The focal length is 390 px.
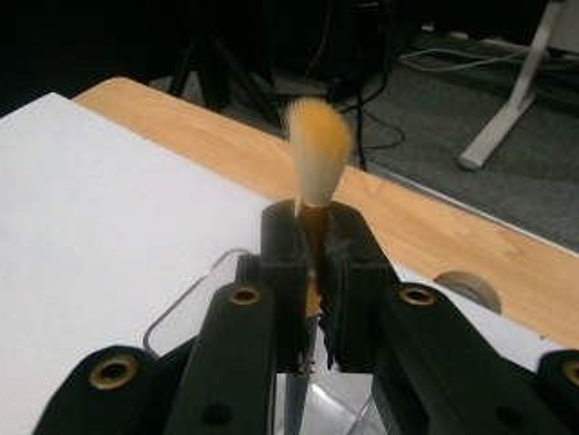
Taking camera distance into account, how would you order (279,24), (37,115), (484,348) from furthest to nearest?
(279,24) > (37,115) > (484,348)

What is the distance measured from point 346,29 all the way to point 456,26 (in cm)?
79.0

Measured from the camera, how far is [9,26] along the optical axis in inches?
38.01

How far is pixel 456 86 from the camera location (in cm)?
160.3

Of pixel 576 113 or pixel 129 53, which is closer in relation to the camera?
pixel 129 53

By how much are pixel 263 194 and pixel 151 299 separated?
150mm

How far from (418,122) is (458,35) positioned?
0.733 m

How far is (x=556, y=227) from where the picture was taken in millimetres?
1109

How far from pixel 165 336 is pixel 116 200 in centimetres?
23.8

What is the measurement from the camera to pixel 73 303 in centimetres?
28.7

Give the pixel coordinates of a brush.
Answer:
(317, 151)

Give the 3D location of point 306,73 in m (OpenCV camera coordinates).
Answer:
(0.069, -0.588, 1.610)

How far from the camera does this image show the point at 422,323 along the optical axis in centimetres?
6.4

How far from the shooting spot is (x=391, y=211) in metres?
0.362

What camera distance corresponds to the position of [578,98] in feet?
4.894

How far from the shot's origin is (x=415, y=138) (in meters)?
1.402

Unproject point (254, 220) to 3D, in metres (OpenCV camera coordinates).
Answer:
(-0.030, 0.002, 0.336)

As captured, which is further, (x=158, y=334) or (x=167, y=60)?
(x=167, y=60)
